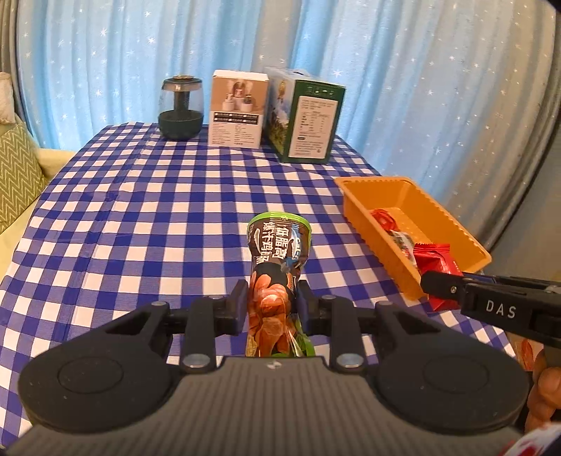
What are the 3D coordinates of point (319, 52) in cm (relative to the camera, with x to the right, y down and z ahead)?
(15.3, -56.6, 73.3)

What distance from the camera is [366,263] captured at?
394 mm

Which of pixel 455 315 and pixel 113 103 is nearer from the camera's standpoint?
pixel 455 315

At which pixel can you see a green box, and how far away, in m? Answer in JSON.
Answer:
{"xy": [309, 121], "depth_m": 0.557}

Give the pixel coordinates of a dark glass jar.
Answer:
(181,109)

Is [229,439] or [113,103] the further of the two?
[113,103]

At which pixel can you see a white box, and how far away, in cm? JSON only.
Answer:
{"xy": [238, 109], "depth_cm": 58.8}

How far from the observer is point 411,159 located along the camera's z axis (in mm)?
915

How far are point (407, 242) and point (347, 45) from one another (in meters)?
0.66

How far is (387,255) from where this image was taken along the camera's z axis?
1.204ft

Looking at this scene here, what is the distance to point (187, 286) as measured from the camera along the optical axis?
312 millimetres

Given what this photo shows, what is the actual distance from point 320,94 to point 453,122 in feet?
2.27

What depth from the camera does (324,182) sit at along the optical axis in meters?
0.56

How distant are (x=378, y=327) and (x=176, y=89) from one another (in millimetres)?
673

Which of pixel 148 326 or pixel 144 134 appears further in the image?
pixel 144 134

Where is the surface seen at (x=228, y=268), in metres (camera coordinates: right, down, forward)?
(-0.060, 0.062, 0.347)

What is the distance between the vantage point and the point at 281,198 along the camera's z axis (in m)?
0.49

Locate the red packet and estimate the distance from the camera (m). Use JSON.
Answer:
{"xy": [435, 260], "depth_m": 0.186}

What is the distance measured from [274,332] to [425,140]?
100.2cm

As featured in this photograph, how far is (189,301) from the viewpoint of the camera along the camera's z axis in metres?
0.30

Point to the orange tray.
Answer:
(368,207)

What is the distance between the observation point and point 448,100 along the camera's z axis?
0.74 meters
